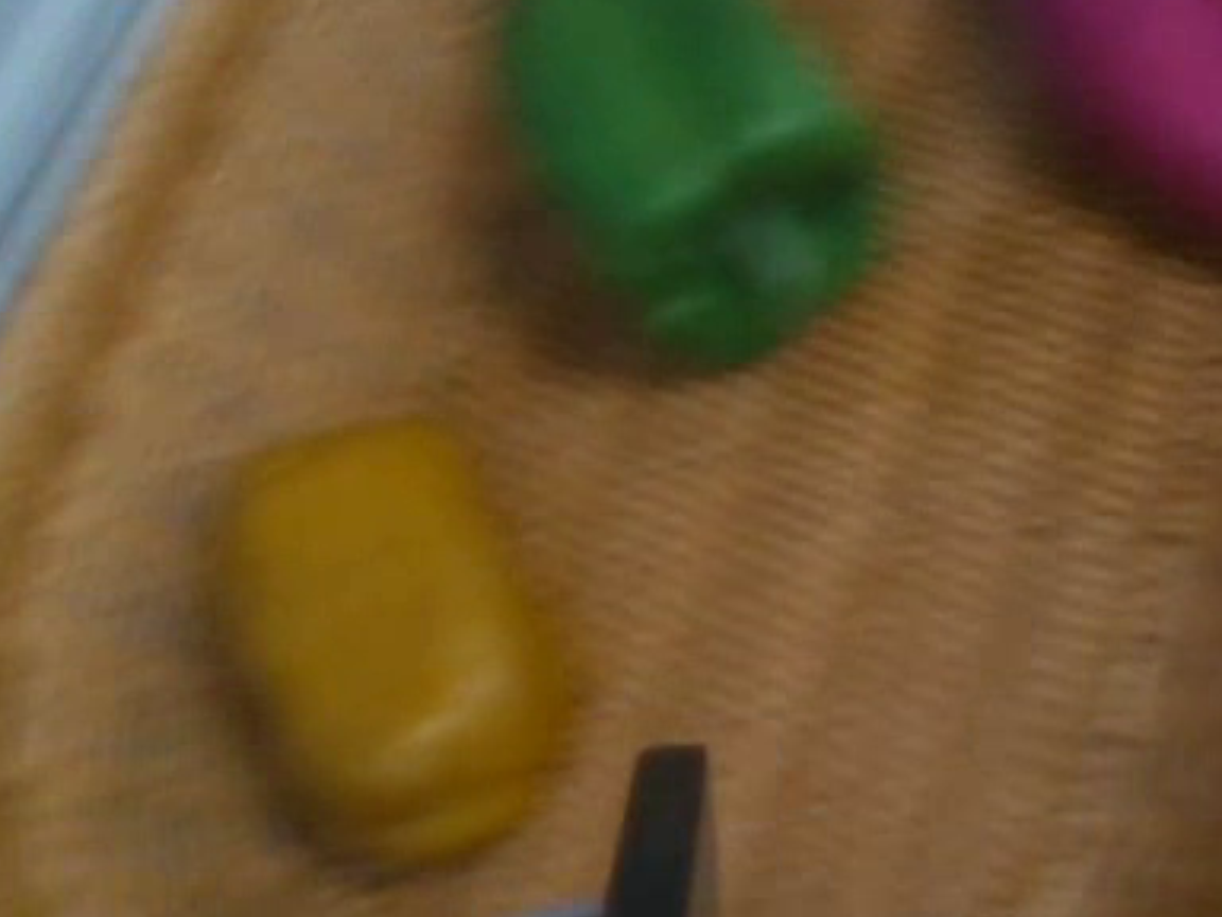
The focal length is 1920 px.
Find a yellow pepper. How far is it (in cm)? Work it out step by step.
Location: (386, 635)
Endpoints: (315, 438), (470, 856)
Apparent span = √((470 - 315)² + (856 - 438)²) = 446 px
Physical span ≈ 8.7 cm
Distance from the camera = focal length × physical span / apparent span = 1920 × 8.7 / 446 = 37.5 cm
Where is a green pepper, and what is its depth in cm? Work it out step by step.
Location: (685, 132)
Endpoints: (565, 223), (811, 47)
Apparent span = √((811 - 565)² + (223 - 47)²) = 302 px
Physical span ≈ 5.9 cm
Distance from the camera = focal length × physical span / apparent span = 1920 × 5.9 / 302 = 37.5 cm
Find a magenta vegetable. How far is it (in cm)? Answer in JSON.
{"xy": [1172, 33], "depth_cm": 38.7}
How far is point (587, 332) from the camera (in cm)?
42.2
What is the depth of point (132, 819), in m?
0.379
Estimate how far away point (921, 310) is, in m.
0.413
